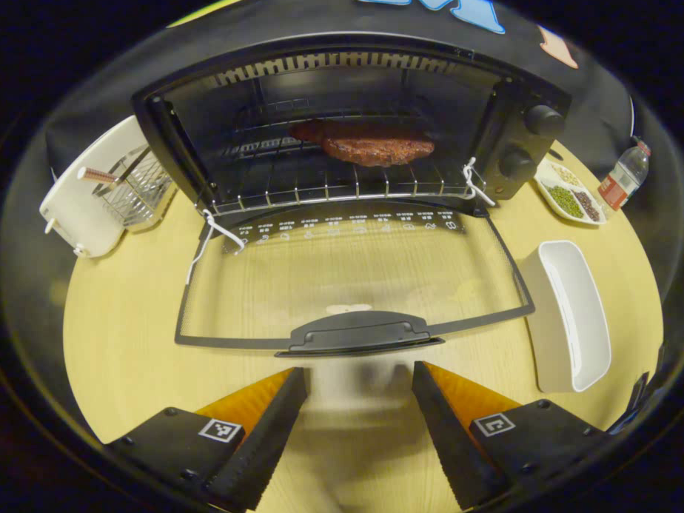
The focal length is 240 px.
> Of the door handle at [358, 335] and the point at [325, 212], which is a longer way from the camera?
The point at [325, 212].
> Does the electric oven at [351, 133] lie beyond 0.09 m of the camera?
Yes.
